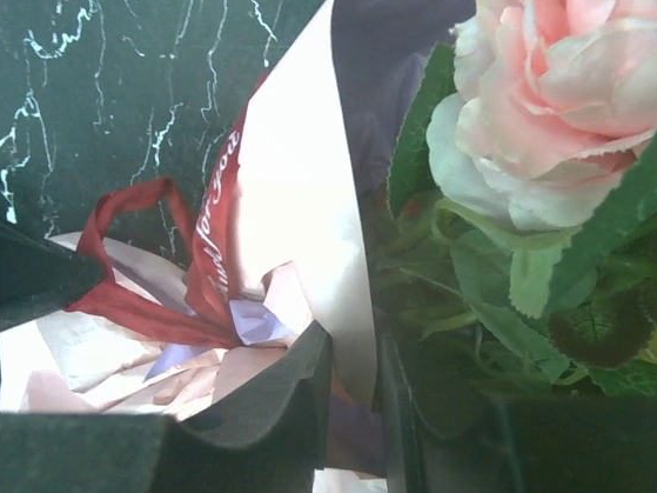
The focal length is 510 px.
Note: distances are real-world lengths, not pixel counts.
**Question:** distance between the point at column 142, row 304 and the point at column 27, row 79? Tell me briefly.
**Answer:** Just about 6.1 inches.

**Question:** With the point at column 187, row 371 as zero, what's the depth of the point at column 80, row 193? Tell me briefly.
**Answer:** Around 3.4 inches deeper.

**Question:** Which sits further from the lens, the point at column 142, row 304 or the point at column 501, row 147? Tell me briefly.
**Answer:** The point at column 142, row 304, by depth.

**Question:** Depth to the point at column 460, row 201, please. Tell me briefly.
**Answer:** Looks like 4.1 inches.

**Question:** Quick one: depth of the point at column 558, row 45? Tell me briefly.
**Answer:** That's 3.2 inches.

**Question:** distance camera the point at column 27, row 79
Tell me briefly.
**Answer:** Estimated at 10.5 inches.

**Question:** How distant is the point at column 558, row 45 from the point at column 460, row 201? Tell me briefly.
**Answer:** Just about 1.4 inches.

